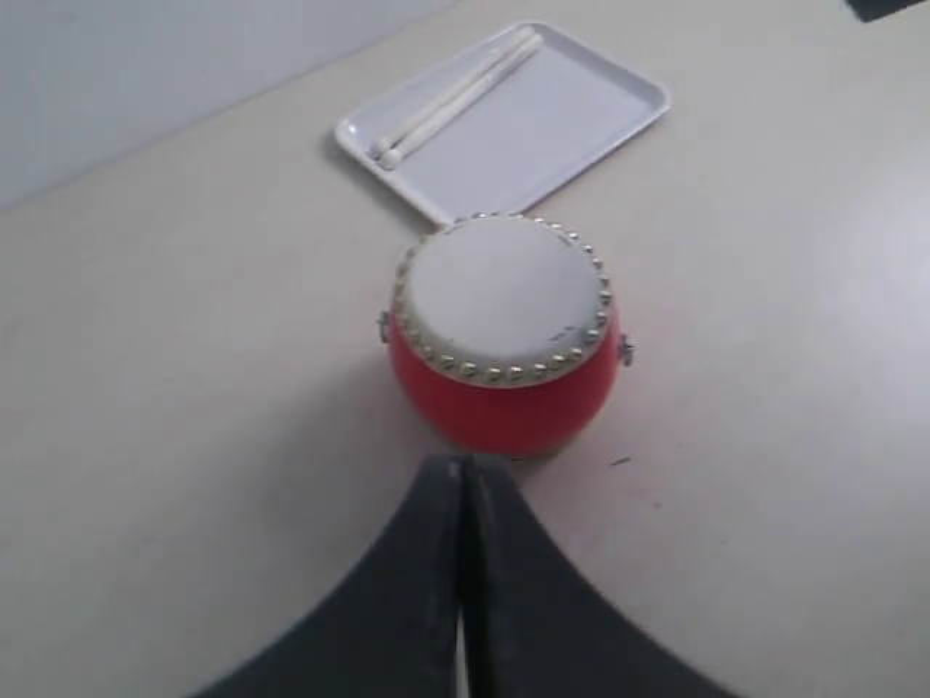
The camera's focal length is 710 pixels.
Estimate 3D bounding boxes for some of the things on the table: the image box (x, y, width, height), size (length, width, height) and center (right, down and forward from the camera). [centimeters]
1. red drum: [382, 214, 250, 243]; [12.1, 12.0, 10.7]; [2.2, 0.4, 42.7] cm

